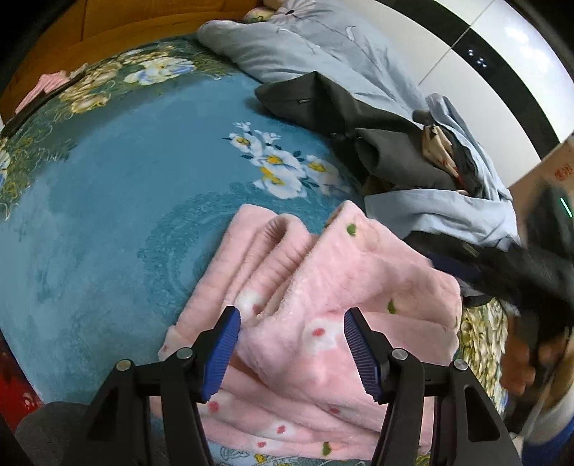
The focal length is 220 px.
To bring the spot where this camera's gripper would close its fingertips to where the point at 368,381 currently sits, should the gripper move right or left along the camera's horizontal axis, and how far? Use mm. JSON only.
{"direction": "right", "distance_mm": 32}

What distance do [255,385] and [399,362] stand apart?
0.12 metres

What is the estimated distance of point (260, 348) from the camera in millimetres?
137

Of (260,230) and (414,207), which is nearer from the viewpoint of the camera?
(260,230)

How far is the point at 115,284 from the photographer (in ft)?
0.59

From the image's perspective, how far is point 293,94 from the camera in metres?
0.34

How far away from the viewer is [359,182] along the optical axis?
38.3cm

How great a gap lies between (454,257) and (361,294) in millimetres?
193

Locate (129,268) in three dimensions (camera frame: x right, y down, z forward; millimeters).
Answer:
(-169, 21, 193)

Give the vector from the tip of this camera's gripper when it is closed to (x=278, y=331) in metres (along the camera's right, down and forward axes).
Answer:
(-0.006, 0.021, 0.013)

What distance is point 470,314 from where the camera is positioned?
33.1cm

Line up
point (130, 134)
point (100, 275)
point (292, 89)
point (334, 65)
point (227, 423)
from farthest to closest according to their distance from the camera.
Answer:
point (334, 65)
point (292, 89)
point (130, 134)
point (100, 275)
point (227, 423)

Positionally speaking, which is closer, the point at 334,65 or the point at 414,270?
the point at 414,270

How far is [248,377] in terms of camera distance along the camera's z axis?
14.3 centimetres

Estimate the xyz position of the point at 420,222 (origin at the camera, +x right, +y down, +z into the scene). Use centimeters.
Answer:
(18.5, -3.7, 26.8)

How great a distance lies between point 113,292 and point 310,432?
22.8cm

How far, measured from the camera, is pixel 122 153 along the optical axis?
243 mm

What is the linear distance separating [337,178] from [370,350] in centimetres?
33.3

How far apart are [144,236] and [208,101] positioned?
304 millimetres

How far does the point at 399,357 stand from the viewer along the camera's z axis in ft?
0.23

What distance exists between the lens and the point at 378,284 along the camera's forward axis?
0.616ft

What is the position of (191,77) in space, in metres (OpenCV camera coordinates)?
(-0.225, -0.402, 0.365)

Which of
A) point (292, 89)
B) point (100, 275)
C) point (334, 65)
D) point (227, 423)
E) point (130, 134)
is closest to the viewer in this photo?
point (227, 423)

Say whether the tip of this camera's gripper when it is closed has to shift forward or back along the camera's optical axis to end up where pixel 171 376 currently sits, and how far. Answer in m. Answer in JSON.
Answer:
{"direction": "back", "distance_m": 0.072}

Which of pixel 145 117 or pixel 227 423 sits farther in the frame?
pixel 145 117

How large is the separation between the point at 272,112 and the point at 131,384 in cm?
45.4

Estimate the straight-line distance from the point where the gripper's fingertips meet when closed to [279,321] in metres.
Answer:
0.02
